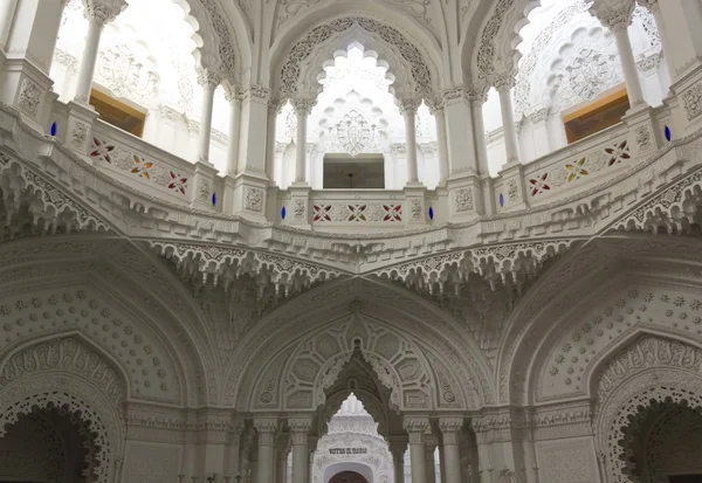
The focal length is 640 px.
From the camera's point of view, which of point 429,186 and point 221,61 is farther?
point 429,186

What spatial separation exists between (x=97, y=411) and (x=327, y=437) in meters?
9.51

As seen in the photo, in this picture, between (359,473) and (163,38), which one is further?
(359,473)

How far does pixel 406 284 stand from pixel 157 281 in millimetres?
3481

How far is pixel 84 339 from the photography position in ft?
27.4

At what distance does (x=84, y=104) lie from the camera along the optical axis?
26.8 ft

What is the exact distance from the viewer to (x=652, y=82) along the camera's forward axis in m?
11.1

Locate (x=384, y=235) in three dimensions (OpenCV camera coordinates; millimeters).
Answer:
(477, -84, 9117)

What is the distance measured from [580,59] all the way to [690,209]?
6.25m

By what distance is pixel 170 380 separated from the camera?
9.11 m

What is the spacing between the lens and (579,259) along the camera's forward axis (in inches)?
331

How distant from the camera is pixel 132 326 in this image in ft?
29.2

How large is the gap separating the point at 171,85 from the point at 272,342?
6.01 metres

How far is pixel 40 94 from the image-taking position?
7379 millimetres

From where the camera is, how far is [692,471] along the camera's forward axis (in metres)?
9.38

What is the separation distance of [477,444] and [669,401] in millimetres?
2617

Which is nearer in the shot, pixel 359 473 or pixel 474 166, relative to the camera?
pixel 474 166

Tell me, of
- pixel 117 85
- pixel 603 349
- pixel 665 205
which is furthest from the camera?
pixel 117 85

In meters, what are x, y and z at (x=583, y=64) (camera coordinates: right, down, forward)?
(4.48, -3.40, 12.29)

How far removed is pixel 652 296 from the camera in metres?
8.33

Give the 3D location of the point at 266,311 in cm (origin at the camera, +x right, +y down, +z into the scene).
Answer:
(-126, 104, 948)

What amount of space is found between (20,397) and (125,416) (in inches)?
53.5

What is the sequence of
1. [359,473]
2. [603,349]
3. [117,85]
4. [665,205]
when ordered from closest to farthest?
[665,205]
[603,349]
[117,85]
[359,473]
